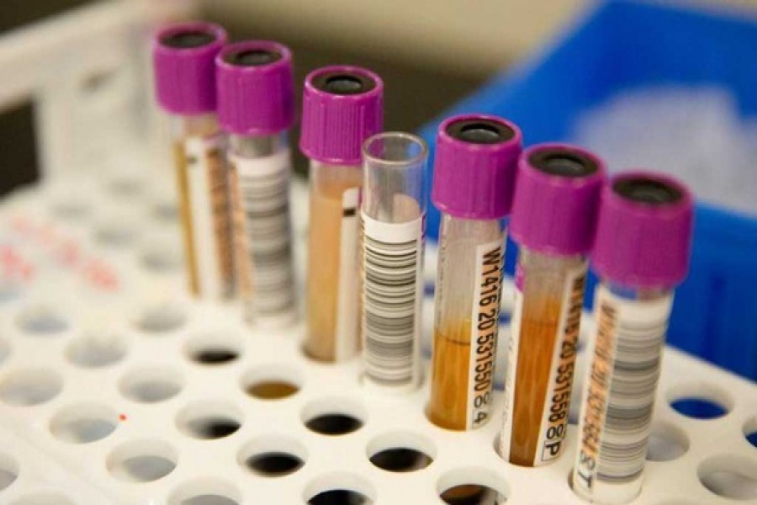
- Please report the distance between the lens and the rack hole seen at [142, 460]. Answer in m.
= 0.314
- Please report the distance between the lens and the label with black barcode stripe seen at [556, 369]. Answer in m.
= 0.287
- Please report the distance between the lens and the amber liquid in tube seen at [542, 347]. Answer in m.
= 0.286
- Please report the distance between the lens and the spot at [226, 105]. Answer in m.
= 0.319
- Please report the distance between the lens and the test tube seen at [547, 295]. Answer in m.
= 0.283
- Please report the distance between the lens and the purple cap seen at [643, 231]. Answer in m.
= 0.262
